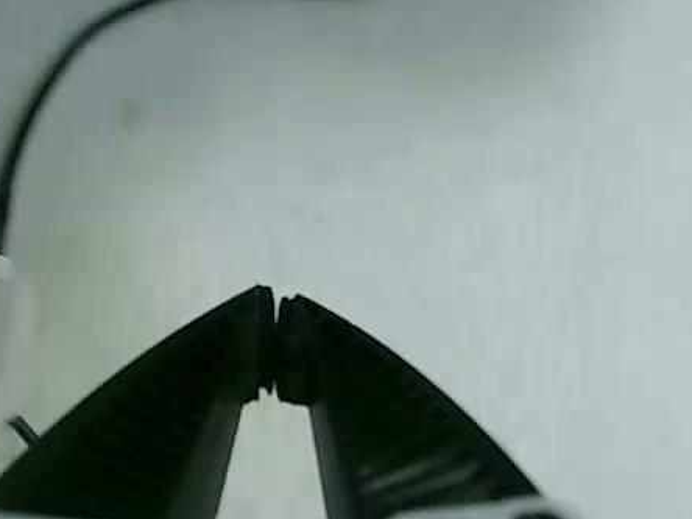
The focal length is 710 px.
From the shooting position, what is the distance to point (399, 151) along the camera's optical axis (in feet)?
0.82

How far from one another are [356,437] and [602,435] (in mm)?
159

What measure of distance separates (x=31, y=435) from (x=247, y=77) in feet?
0.45

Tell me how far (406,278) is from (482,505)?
15.3cm

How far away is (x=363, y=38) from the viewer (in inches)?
10.29

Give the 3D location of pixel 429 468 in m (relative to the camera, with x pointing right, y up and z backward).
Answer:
(0.011, -0.027, -0.094)

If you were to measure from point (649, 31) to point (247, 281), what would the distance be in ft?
0.61

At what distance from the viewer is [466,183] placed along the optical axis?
250mm

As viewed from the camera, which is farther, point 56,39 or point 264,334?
point 56,39

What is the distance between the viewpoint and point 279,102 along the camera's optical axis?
24.9 cm

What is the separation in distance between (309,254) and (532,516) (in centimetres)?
15.8

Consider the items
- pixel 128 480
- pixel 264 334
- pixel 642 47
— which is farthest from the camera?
pixel 642 47

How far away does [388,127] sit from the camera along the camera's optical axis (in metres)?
0.25

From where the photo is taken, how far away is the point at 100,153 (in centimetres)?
23.4

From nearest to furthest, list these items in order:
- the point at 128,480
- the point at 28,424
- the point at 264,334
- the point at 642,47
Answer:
the point at 128,480 → the point at 264,334 → the point at 28,424 → the point at 642,47

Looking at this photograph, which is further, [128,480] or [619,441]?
[619,441]

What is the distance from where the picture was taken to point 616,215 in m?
0.26

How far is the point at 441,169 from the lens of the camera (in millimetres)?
251

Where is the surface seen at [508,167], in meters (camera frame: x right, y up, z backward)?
(0.058, 0.033, -0.255)

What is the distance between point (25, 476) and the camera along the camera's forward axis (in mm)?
86

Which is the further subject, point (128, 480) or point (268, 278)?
point (268, 278)

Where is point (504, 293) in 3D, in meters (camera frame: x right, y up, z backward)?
(0.052, -0.011, -0.241)
